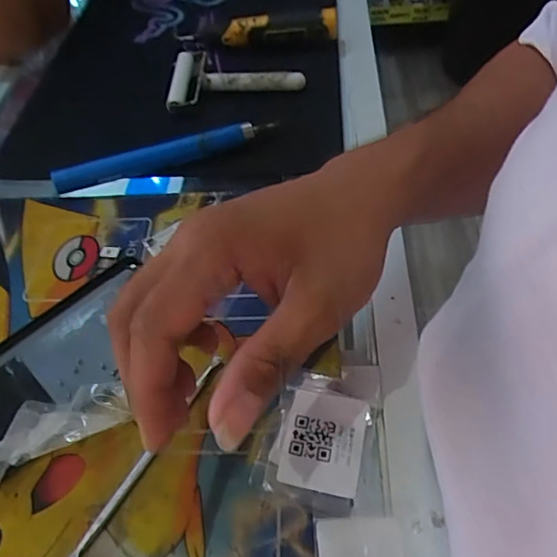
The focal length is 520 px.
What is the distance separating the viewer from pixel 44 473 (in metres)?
0.270

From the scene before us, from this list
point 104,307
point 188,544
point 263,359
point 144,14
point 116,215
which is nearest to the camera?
point 263,359

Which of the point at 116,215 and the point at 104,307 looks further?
the point at 116,215

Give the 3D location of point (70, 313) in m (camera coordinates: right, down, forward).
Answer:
(-0.132, 0.022, 0.328)

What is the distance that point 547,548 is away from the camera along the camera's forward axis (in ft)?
0.552

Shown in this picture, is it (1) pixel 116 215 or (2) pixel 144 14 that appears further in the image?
(2) pixel 144 14

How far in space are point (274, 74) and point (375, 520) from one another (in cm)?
36.6

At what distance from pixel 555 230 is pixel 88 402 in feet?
0.793

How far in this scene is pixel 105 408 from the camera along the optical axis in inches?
11.00

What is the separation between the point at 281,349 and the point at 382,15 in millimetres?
2420

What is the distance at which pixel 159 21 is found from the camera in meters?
0.551

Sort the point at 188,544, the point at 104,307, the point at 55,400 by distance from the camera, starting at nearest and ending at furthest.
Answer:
the point at 188,544, the point at 55,400, the point at 104,307

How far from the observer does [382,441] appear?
271 mm

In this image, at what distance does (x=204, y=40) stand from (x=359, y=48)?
0.155 metres

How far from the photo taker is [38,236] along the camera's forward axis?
36.9 cm

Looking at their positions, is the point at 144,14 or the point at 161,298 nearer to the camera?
the point at 161,298

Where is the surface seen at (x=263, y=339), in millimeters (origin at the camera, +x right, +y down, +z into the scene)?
(-6, 24, 198)

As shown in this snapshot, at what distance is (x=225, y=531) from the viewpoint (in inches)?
9.77

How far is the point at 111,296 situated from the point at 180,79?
0.251 meters

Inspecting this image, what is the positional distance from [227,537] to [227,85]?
0.368 m

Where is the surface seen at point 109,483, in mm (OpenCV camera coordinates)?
(-86, 105, 265)

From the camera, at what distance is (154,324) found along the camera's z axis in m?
0.198

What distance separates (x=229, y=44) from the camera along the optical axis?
507 millimetres
